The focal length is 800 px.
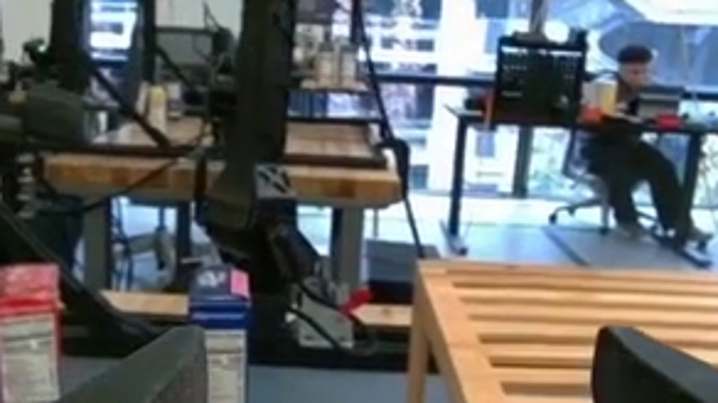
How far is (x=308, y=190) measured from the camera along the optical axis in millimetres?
1731

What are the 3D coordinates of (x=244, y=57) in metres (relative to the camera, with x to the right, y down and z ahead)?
(-0.099, -0.123, 0.691)

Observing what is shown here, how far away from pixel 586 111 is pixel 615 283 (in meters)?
4.064

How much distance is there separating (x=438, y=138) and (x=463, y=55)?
1.535 feet

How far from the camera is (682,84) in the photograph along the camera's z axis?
445.8 cm

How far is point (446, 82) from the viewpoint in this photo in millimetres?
4368

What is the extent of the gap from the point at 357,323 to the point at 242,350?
0.246m

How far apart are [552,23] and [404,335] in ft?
12.807

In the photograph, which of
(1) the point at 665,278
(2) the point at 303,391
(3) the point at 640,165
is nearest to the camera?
(1) the point at 665,278

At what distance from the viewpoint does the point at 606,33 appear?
440.2 centimetres

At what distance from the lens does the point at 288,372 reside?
2.343 feet

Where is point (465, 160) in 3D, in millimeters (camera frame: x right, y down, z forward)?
(599, -225, 4510)

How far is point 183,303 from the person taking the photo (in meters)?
0.871

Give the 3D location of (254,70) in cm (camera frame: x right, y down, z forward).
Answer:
(-9.0, -11.3, 68.9)

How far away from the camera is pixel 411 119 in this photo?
441.5 centimetres

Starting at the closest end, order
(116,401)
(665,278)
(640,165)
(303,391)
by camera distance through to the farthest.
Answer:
(116,401), (665,278), (303,391), (640,165)

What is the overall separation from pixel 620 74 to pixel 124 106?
3229 millimetres

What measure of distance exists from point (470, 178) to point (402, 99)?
1.979 feet

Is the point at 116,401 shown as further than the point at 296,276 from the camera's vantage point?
No

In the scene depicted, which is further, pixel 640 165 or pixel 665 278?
pixel 640 165

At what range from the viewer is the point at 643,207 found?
4.644m

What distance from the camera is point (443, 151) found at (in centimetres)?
444.4
